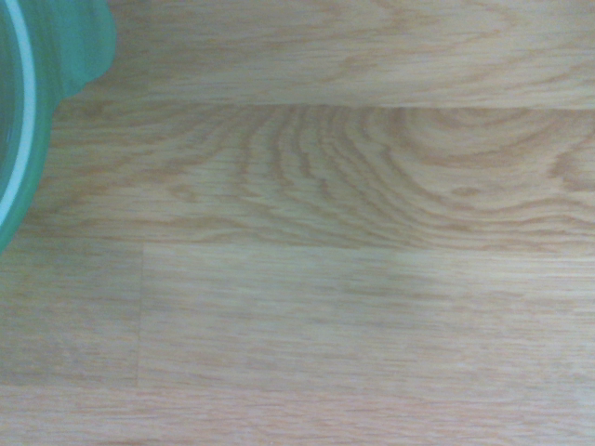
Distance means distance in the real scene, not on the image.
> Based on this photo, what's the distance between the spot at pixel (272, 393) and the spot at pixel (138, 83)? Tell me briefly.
Around 10.8 cm.
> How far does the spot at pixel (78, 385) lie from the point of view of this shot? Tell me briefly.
Around 18.0 cm.
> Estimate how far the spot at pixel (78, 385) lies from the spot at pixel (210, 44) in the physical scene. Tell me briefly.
11.7 cm
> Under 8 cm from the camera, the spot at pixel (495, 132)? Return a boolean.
false
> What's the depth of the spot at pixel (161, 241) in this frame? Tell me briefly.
18.2 cm.
